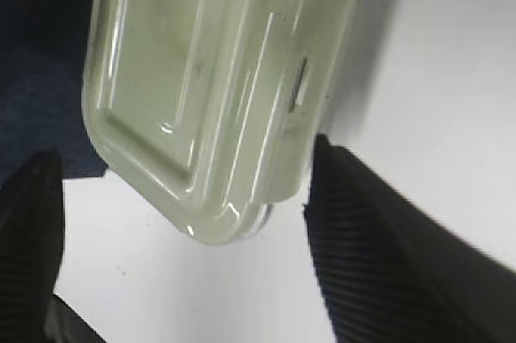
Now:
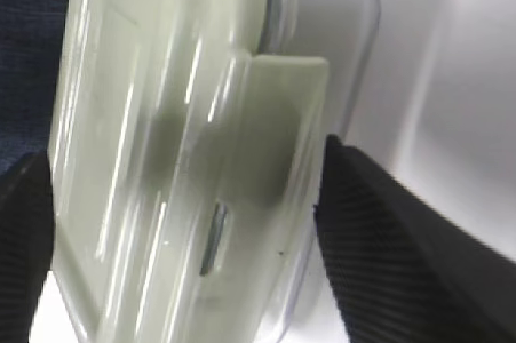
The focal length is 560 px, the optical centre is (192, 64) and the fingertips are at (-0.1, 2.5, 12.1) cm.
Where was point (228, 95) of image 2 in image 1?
out of view
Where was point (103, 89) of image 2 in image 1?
out of view
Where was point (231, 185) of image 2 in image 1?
[311, 43]
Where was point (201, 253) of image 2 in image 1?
[289, 96]
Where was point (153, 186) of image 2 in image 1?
[245, 56]
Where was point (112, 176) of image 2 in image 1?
[186, 61]
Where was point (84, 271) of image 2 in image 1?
[156, 143]
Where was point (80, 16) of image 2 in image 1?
out of view
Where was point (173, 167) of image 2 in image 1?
[263, 38]
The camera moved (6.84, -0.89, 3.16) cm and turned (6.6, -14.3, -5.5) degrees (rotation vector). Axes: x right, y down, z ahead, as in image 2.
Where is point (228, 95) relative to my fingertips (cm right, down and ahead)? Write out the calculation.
Match in image 1: out of view, so can't triangulate
Estimated depth ≈ 11.9 cm
Right of the camera = (x - centre x) · depth / focal length = (228 - 192) · 11.9 / 560 = 0.8 cm
Down from the camera = (y - centre y) · depth / focal length = (95 - 64) · 11.9 / 560 = 0.7 cm
From the fingertips = (right, down, depth) - fingertips = (0.8, 0.7, 11.9) - (-0.1, 2.5, 12.1) = (0.9, -1.8, -0.2) cm
Would closing now pinch that exact spot? no
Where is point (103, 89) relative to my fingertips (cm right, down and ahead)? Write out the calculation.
Match in image 1: out of view, so can't triangulate
Estimated depth ≈ 16.4 cm
Right of the camera = (x - centre x) · depth / focal length = (103 - 192) · 16.4 / 560 = -2.6 cm
Down from the camera = (y - centre y) · depth / focal length = (89 - 64) · 16.4 / 560 = 0.7 cm
From the fingertips = (right, down, depth) - fingertips = (-2.6, 0.7, 16.4) - (-0.1, 2.5, 12.1) = (-2.5, -1.8, 4.3) cm
Would closing now pinch that exact spot? no
